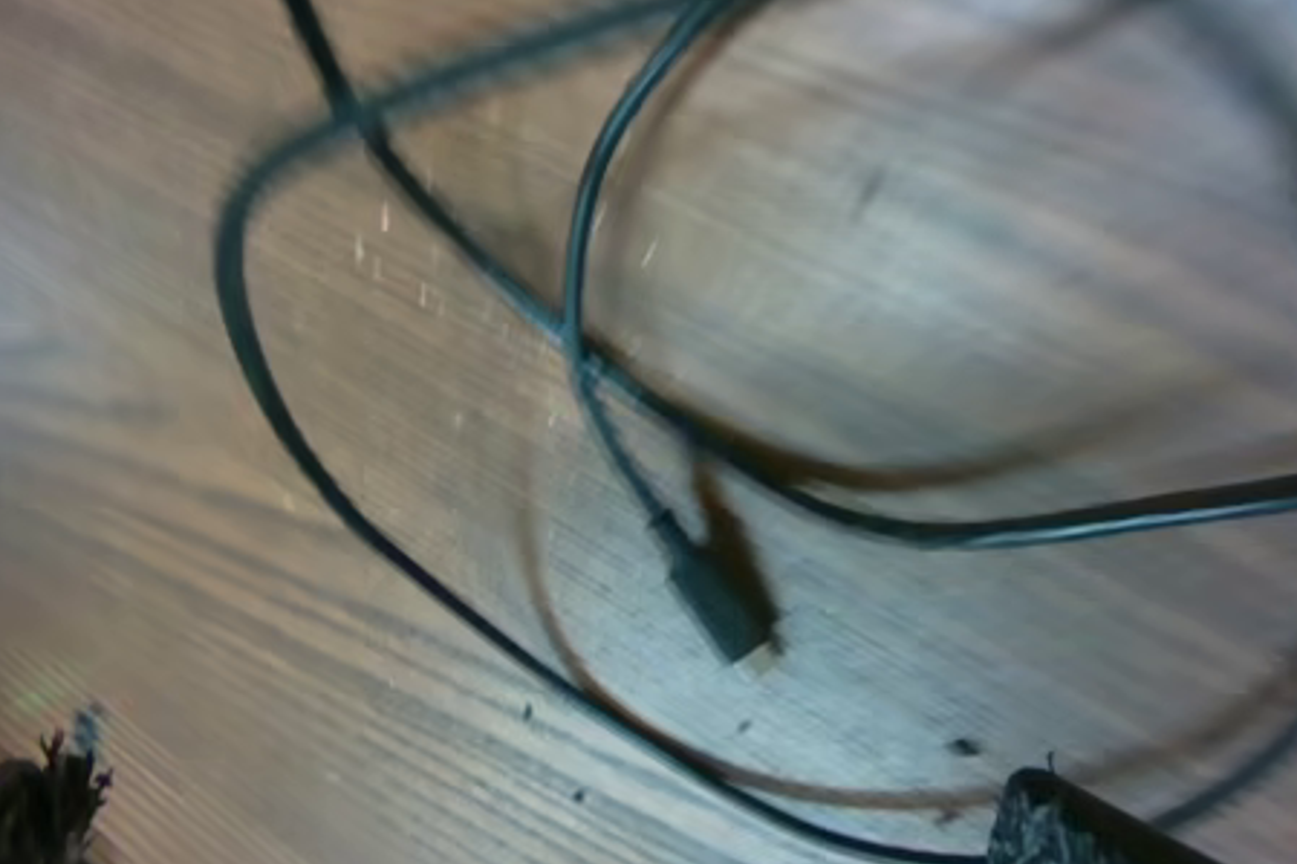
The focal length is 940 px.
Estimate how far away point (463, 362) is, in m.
0.21
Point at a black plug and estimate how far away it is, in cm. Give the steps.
Pixel: (726, 614)
Opposite edges: (661, 547), (756, 648)
Apparent size = √((756 - 661)² + (648 - 547)²) = 139 px
Physical size ≈ 2.9 cm
Depth = focal length · physical size / apparent size = 940 · 2.9 / 139 = 19.6 cm
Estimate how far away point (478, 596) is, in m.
0.23
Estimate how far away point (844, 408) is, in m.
0.18
